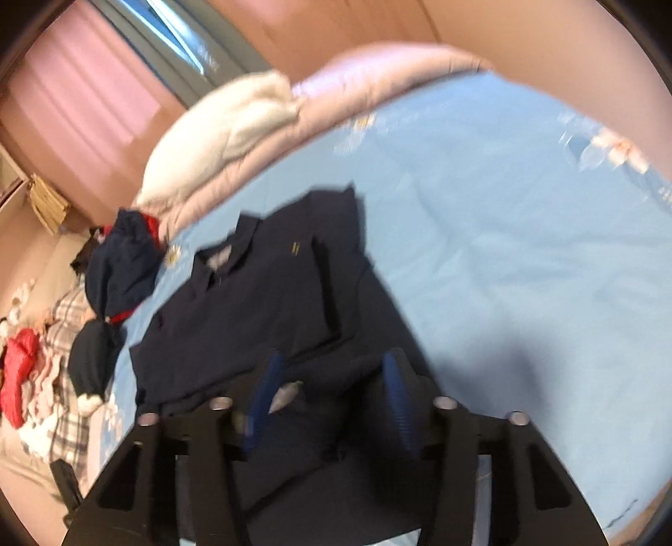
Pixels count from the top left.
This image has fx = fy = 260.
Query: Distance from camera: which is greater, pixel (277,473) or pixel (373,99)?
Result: Pixel (373,99).
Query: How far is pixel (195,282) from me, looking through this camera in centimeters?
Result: About 43.1 cm.
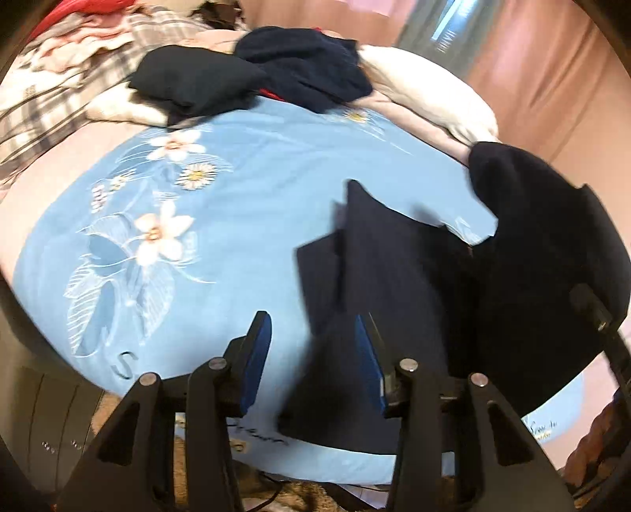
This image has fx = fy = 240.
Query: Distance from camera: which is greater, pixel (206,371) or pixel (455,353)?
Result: Pixel (455,353).
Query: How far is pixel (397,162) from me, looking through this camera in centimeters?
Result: About 49.1 cm.
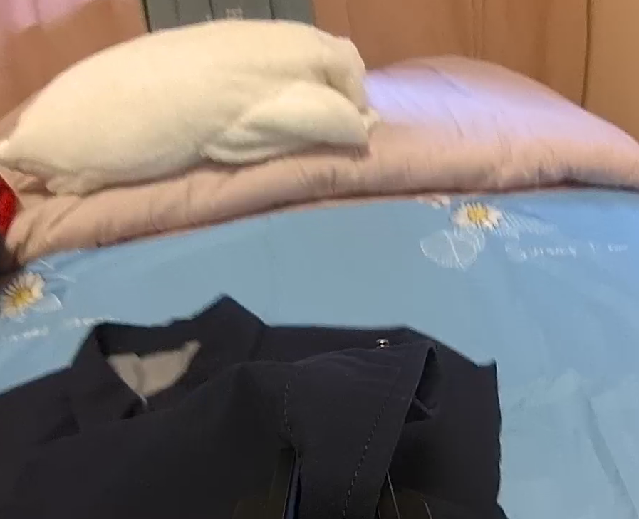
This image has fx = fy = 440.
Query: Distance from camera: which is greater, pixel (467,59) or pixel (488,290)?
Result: Pixel (467,59).
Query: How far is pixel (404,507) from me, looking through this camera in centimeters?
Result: About 8.3 cm.
